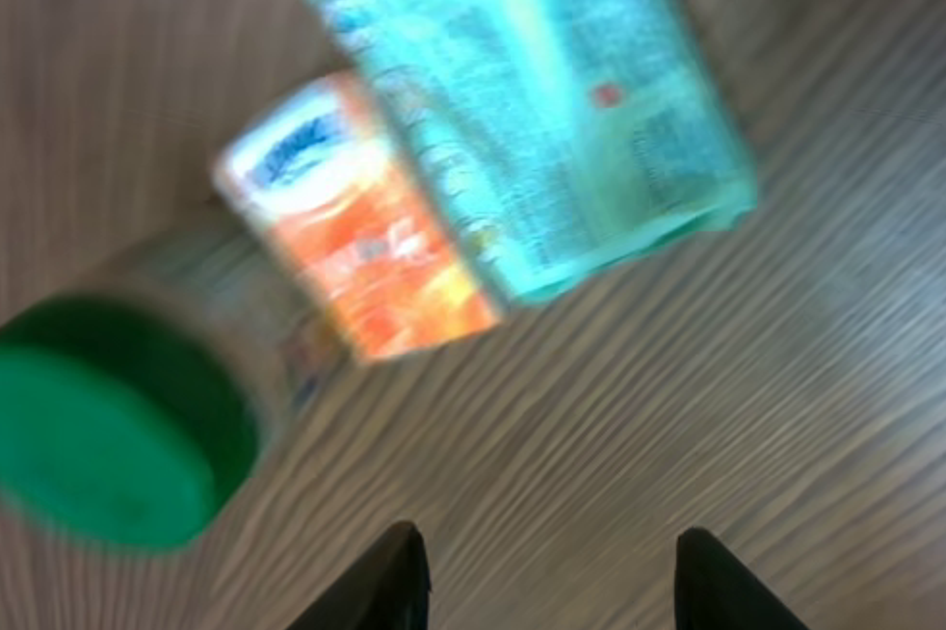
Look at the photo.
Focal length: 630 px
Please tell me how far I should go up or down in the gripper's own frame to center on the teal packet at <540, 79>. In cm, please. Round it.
up 6 centimetres

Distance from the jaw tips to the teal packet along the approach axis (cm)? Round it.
8 centimetres

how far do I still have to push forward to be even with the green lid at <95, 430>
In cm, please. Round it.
4 centimetres

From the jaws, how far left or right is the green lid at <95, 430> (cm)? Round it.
left 11 centimetres

